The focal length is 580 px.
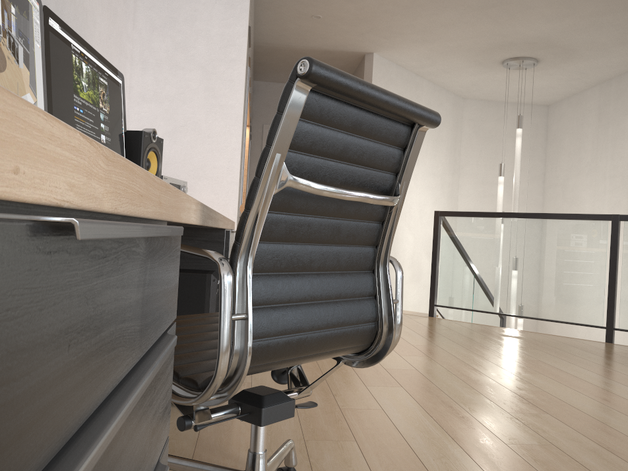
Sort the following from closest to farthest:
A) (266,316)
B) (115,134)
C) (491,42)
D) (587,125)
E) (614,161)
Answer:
(266,316) → (115,134) → (491,42) → (614,161) → (587,125)

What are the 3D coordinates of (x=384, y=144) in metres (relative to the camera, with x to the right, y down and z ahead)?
(0.15, -0.19, 1.24)

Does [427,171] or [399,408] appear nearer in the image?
[399,408]

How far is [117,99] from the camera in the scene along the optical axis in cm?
218

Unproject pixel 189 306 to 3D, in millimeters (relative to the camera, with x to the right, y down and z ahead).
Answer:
(-486, 277, 2290)

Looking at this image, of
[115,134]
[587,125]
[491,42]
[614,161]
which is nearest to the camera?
[115,134]

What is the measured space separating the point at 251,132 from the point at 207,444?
20.2 ft

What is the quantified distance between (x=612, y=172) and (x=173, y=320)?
690 centimetres

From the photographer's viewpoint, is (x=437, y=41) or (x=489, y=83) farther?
(x=489, y=83)

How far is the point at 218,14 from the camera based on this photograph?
3139 mm

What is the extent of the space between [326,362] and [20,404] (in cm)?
309

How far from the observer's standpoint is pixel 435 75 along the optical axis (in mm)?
6981

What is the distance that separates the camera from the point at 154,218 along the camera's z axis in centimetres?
56

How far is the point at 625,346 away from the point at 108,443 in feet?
15.8

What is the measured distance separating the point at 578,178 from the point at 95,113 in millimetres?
6709

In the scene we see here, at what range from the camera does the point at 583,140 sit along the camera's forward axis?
722 centimetres

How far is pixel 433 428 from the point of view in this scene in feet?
7.27

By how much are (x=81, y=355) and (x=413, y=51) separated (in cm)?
626

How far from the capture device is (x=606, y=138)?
6.74 m

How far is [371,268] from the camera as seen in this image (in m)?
1.35

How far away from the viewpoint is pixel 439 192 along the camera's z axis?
7.58m

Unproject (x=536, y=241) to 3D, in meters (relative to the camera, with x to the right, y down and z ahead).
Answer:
(1.88, 0.05, 4.94)

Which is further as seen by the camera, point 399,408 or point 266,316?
point 399,408
